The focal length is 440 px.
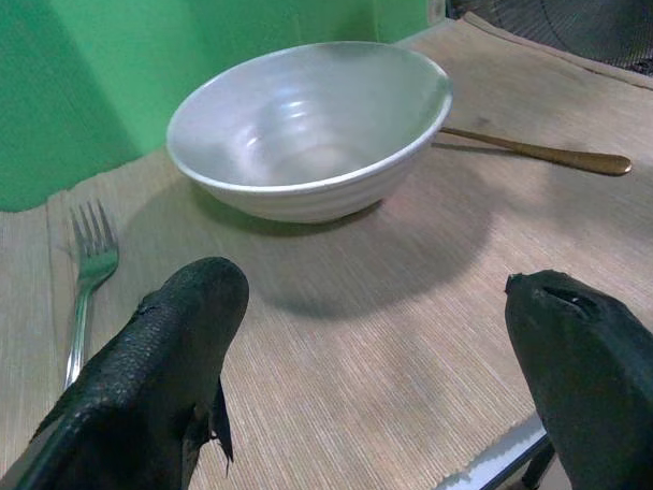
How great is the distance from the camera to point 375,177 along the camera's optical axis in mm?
212

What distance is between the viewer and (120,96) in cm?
33.7

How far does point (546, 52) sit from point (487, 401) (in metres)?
0.31

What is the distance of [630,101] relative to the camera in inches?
11.20

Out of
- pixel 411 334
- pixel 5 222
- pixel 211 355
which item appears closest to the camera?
pixel 211 355

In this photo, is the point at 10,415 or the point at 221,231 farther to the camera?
the point at 221,231

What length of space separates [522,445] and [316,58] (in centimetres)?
25.8

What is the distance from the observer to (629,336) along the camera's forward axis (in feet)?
0.21

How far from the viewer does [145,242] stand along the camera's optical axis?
0.27 m

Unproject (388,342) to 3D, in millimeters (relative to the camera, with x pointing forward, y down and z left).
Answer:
(195, 43, -28)

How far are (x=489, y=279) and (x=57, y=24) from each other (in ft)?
1.03

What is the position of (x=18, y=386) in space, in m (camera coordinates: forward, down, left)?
(0.218, 0.070, 0.152)

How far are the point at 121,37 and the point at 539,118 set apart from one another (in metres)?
0.30

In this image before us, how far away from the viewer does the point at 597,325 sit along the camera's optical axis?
68 mm

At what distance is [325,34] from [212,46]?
10.7 cm

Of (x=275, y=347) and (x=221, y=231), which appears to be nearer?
(x=275, y=347)

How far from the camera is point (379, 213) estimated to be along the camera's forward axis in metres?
0.25

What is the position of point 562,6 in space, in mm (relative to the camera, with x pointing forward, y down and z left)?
(530, -293, -290)

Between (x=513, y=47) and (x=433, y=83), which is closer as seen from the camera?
(x=433, y=83)

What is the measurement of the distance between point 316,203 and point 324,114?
0.12 metres

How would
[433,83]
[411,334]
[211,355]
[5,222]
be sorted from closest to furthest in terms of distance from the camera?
[211,355] < [411,334] < [433,83] < [5,222]

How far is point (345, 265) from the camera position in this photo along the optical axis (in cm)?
22.8

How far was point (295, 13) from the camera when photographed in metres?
0.37
